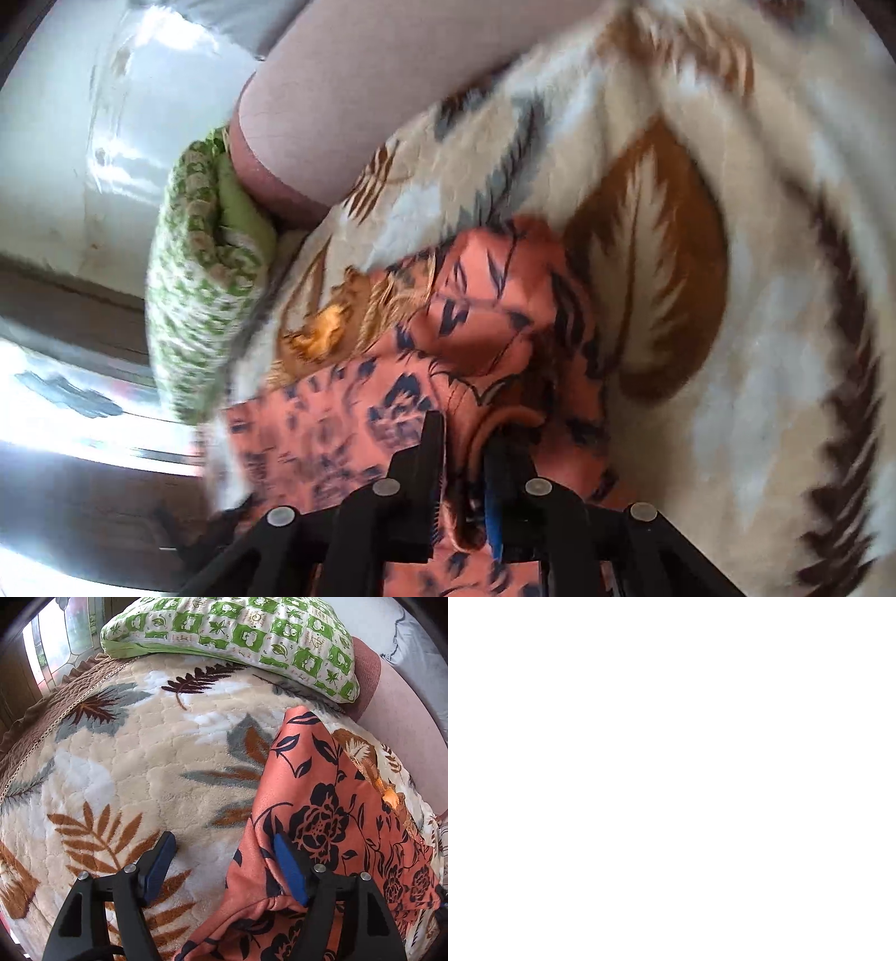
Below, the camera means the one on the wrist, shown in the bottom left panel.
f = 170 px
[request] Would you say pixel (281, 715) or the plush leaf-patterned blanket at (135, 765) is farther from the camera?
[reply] Pixel (281, 715) sits farther back.
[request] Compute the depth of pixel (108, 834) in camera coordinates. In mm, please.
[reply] That's 110 mm.
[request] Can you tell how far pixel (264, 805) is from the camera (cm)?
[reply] 11.9 cm, roughly.
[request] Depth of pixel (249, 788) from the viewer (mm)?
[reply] Roughly 151 mm.
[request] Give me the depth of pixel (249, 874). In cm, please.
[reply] Looks like 10.1 cm.
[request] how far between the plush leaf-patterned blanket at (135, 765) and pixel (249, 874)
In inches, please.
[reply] Best guess: 5.2 in.
